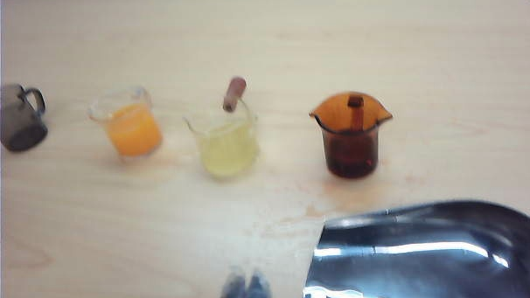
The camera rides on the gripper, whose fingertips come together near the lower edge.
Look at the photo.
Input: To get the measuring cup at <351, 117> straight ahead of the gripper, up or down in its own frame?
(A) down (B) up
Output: A
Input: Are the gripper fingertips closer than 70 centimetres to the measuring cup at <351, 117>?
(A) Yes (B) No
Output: A
